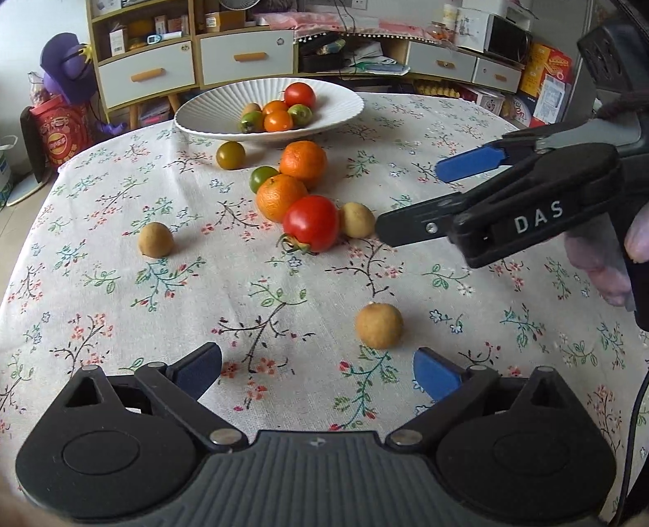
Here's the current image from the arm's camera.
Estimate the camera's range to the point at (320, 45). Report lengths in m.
0.988 metres.

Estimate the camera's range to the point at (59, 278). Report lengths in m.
0.174 metres.

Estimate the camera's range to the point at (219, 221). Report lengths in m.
0.222 metres.

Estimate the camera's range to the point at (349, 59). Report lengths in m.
1.097 metres.

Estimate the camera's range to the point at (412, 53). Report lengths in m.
1.127 metres.

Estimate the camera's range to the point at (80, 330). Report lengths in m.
0.148 metres.

